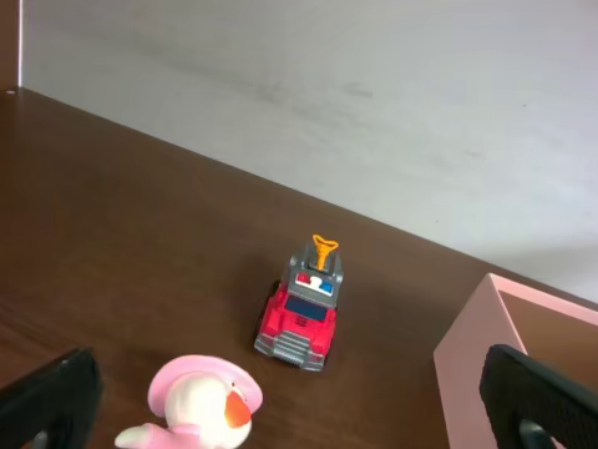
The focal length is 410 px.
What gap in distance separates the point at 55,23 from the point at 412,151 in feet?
1.865

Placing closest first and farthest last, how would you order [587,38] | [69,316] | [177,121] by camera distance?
[69,316], [587,38], [177,121]

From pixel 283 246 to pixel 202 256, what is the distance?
0.346ft

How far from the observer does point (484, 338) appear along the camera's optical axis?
323 mm

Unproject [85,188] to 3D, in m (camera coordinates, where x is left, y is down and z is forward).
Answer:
(0.243, -0.040, 0.455)

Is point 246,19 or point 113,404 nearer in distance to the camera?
point 113,404

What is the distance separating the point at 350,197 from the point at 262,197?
0.463ft

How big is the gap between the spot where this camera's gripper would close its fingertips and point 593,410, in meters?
0.058

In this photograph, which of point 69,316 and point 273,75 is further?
point 273,75

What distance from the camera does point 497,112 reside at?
541mm

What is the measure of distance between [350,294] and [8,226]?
339mm

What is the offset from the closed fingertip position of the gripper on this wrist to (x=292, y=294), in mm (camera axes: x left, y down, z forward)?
(3, 19, 210)

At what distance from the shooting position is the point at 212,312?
352 mm

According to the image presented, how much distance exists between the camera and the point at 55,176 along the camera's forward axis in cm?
45.8

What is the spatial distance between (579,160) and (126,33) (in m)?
0.665

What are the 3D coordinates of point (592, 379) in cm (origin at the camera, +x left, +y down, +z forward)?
(-27.3, 14.4, 37.5)

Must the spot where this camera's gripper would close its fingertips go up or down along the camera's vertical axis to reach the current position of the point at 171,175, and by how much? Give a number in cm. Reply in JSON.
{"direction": "up", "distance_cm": 10.1}

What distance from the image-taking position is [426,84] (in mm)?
542

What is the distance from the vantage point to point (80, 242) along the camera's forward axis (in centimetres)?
37.6

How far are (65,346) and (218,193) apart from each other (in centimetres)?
30.2

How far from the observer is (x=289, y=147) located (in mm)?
614

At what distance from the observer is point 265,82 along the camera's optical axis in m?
0.581

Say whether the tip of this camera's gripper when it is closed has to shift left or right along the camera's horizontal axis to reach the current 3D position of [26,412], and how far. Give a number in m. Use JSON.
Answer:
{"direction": "left", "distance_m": 0.045}

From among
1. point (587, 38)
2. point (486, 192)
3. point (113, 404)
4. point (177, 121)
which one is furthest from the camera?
point (177, 121)

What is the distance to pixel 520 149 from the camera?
555 millimetres

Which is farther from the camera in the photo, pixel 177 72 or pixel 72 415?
pixel 177 72

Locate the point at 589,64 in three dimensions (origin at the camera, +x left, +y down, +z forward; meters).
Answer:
(-0.359, -0.198, 0.500)
